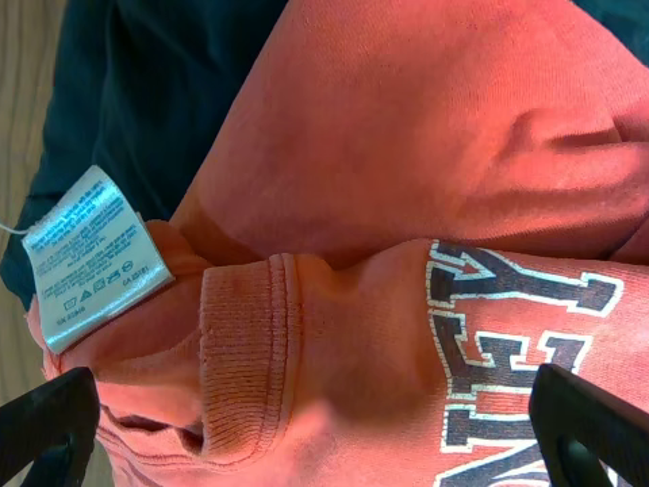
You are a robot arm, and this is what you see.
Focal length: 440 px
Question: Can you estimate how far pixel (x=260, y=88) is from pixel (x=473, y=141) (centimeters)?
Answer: 5.8 cm.

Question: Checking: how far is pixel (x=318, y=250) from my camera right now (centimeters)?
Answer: 11.7 cm.

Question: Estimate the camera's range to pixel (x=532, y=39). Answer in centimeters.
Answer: 11.5 cm.

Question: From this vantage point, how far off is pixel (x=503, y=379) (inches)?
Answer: 4.2 in.

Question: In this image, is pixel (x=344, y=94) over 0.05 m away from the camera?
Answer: Yep.

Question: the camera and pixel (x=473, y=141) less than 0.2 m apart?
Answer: Yep.

